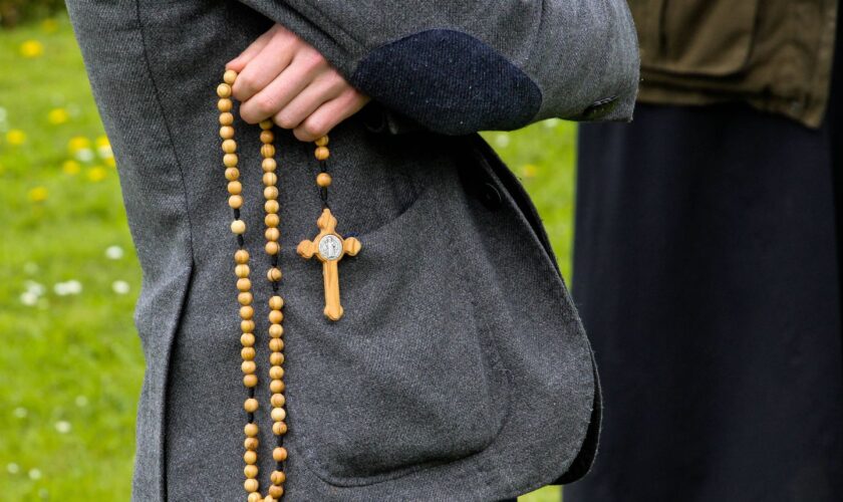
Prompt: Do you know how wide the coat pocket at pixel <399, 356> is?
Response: 12.1 centimeters.

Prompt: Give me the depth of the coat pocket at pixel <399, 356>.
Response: 106.0 centimeters.

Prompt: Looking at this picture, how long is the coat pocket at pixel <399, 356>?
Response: 18.9 centimeters.

